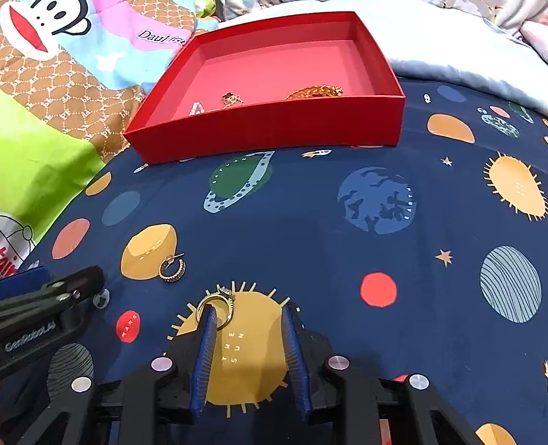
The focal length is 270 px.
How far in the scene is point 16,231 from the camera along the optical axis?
0.193 metres

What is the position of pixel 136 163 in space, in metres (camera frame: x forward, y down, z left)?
(0.261, -0.067, 0.146)

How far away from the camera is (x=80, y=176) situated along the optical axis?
0.268 meters

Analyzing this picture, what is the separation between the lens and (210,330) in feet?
0.317

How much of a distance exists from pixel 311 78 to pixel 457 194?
0.201 metres

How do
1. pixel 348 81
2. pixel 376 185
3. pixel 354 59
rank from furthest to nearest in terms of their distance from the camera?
pixel 354 59
pixel 348 81
pixel 376 185

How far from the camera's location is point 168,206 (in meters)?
0.195

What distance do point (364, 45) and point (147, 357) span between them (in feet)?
1.194

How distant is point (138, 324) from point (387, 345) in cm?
13.1

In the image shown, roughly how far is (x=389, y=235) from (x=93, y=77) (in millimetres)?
470

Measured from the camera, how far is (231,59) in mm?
344

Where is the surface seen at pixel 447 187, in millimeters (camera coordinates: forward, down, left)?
(159, -27, -121)

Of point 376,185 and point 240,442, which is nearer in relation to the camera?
point 240,442

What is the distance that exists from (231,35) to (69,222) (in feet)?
1.094

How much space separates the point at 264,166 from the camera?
0.201 meters

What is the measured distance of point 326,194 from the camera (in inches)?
6.80

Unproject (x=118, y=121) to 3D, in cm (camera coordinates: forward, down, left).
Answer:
(31.4, -14.7, 21.2)

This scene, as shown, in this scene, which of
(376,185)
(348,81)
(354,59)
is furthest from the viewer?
(354,59)

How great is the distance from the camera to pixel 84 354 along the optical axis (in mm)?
119

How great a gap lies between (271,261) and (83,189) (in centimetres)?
25.4

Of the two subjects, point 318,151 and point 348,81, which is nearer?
point 318,151

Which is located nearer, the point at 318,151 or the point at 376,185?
the point at 376,185

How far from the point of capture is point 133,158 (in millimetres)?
273
